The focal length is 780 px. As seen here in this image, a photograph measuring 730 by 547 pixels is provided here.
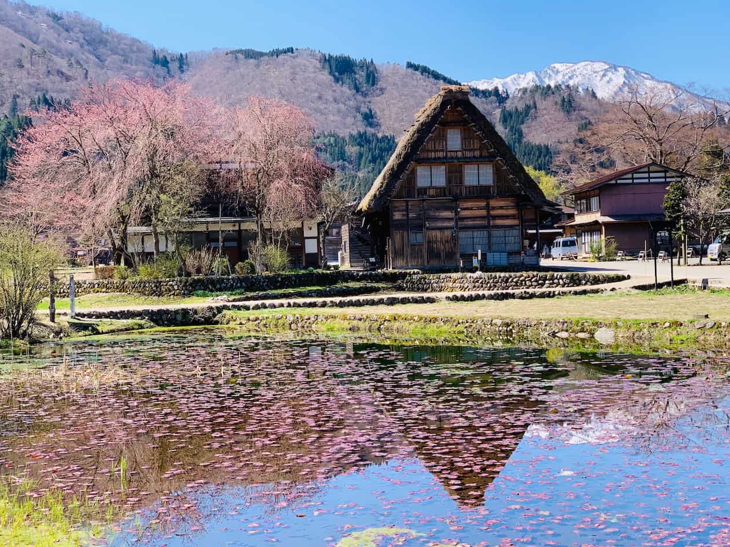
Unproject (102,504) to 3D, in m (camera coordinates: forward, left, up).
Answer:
(6.88, 2.31, -2.04)

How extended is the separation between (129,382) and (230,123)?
1121 inches

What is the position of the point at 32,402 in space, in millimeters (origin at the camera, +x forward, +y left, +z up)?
(12109, 5154, -1992)

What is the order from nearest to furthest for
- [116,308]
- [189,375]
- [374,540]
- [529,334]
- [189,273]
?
1. [374,540]
2. [189,375]
3. [529,334]
4. [116,308]
5. [189,273]

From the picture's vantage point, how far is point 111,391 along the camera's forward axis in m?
13.0

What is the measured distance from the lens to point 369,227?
151ft

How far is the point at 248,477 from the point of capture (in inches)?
302

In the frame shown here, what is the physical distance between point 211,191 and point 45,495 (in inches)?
1321

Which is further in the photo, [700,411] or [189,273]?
[189,273]

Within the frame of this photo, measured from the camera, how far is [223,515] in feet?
21.6

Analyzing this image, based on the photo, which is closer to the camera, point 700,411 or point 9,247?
point 700,411

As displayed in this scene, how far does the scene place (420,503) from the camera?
22.2 feet

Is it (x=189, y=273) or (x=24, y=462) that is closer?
(x=24, y=462)

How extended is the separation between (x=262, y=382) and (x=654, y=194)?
1823 inches

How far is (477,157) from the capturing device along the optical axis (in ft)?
129

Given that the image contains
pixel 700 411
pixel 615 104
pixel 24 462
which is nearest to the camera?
pixel 24 462

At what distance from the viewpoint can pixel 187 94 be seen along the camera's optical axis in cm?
4007

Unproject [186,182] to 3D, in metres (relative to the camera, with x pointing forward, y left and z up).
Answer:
(34.01, 7.76, 3.98)

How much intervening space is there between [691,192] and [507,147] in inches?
408

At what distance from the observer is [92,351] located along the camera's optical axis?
18.9 m

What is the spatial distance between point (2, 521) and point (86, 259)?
198ft

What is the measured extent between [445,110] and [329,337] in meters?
20.7

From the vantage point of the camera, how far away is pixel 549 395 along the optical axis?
1133 centimetres
